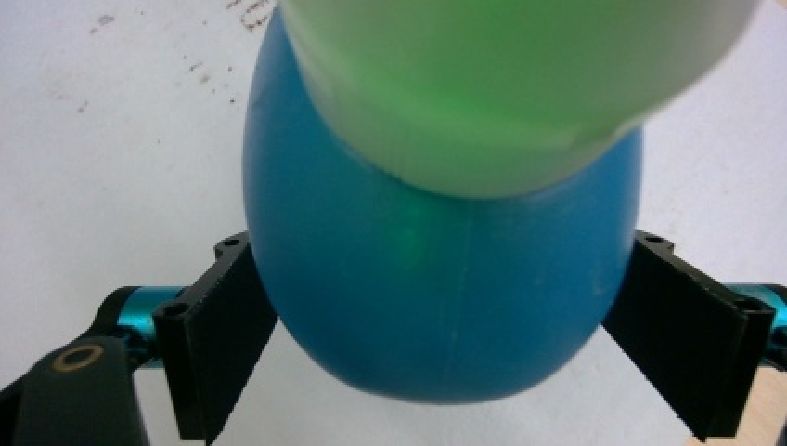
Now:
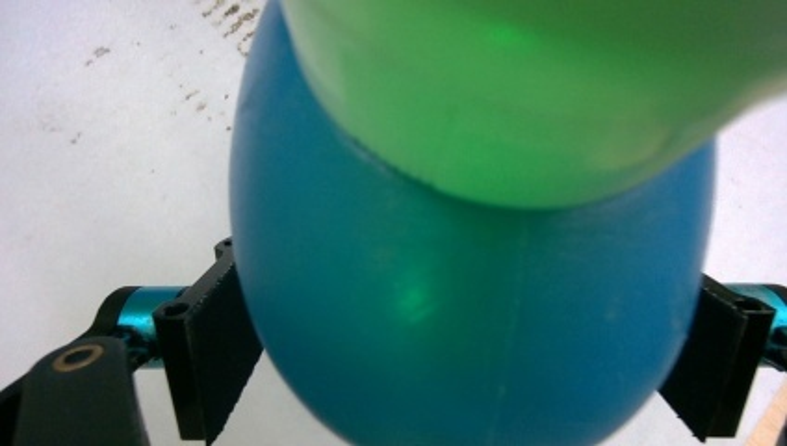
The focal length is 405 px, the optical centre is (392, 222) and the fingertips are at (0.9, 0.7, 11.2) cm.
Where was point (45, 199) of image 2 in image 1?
[55, 167]
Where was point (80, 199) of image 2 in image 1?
[89, 167]
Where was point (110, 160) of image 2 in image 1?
[117, 129]
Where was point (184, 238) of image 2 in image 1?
[190, 208]
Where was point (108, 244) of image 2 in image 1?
[117, 211]
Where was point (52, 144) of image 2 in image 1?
[60, 111]
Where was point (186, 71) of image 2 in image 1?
[190, 42]
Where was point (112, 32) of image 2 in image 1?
[116, 2]
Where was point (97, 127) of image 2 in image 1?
[104, 96]
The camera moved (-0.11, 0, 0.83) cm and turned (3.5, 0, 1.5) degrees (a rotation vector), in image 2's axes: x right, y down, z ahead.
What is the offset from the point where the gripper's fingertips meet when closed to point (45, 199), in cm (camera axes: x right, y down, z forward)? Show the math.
Match in image 1: (55, 167)
Lens distortion: small
Without the rotation = (55, 167) rotated by (-3.5, 0, -1.5) degrees = (56, 201)
Disparity in x = 56 - 45 = 11 px
Pixels from centre = 56 - 392 = -336 px
Depth = (focal length × move right - pixels from centre × move ahead) / disparity = (405 × (-0.11) - (-336) × 0.83) / 11 = (-44.55 - (-278.88)) / 11 = 234.33 / 11 = 21.3 cm
Right of the camera ≈ -18.5 cm
Down from the camera ≈ -1.2 cm
Offset = (right, down, depth) - fingertips = (-18.5, -1.2, 21.3) - (0.9, 0.7, 11.2) = (-19.4, -1.9, 10.1) cm
Would closing now pinch that exact spot? no
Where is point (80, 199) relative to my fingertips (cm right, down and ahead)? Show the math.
Match in image 1: (89, 167)
Lens distortion: small
Without the rotation = (89, 167) rotated by (-3.5, 0, -1.5) degrees = (90, 200)
Disparity in x = 90 - 80 = 10 px
Pixels from centre = 90 - 392 = -302 px
Depth = (focal length × move right - pixels from centre × move ahead) / disparity = (405 × (-0.11) - (-302) × 0.83) / 10 = (-44.55 - (-250.66)) / 10 = 206.11 / 10 = 20.6 cm
Right of the camera ≈ -16.1 cm
Down from the camera ≈ -1.2 cm
Offset = (right, down, depth) - fingertips = (-16.1, -1.2, 20.6) - (0.9, 0.7, 11.2) = (-17.0, -1.9, 9.4) cm
Would closing now pinch that exact spot? no
